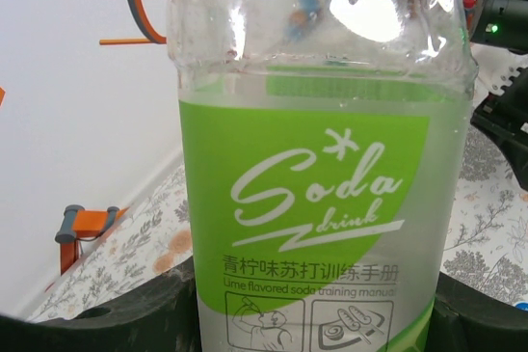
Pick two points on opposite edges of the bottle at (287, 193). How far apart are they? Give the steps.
Actual size ≈ 5.2 cm
Edges: (188, 193), (453, 193)
Size in pixels = 453 - 188 = 265 px
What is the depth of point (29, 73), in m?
0.485
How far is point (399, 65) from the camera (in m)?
0.065
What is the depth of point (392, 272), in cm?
7.2
